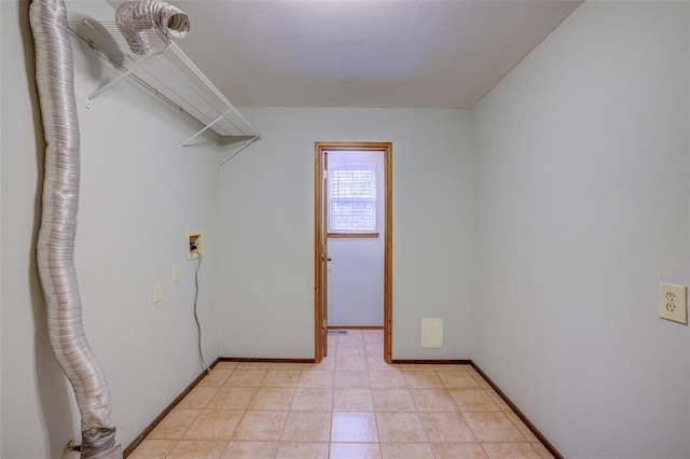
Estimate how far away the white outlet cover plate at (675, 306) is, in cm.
102.3
